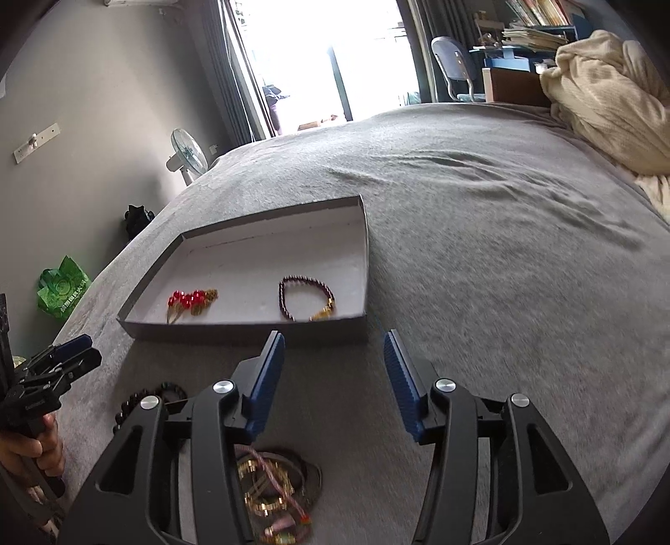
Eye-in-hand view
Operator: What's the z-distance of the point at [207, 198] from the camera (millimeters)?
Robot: 581
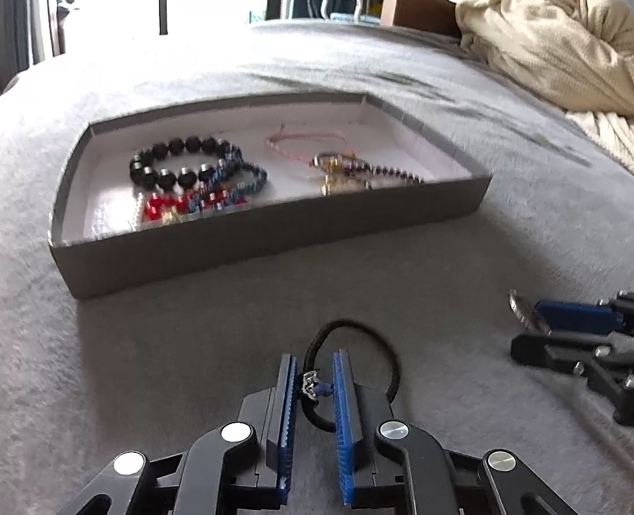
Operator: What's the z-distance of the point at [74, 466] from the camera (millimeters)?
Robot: 91
